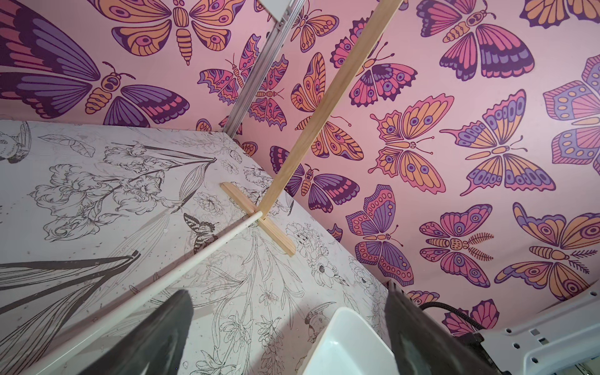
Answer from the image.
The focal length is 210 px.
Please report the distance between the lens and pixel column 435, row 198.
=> Roughly 57.0 centimeters.
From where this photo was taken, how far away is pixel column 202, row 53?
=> The depth is 52.7 centimeters.
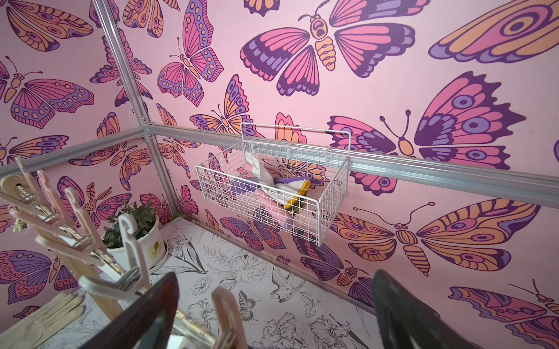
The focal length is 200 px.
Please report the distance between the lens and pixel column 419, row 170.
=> Roughly 32.1 centimeters.
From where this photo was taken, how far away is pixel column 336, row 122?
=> The depth is 39.8 centimeters.
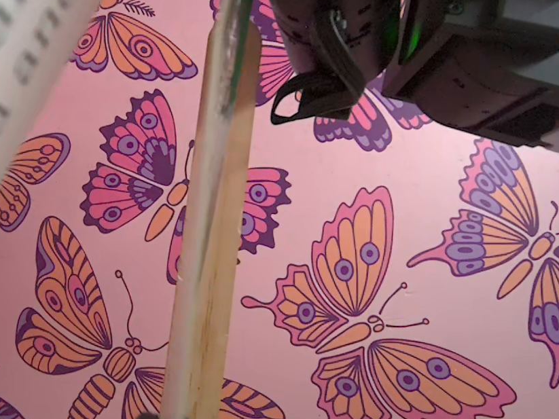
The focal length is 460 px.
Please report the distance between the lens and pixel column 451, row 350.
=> Roughly 52.9 centimeters.
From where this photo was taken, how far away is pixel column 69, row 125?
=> The depth is 50.4 centimeters.
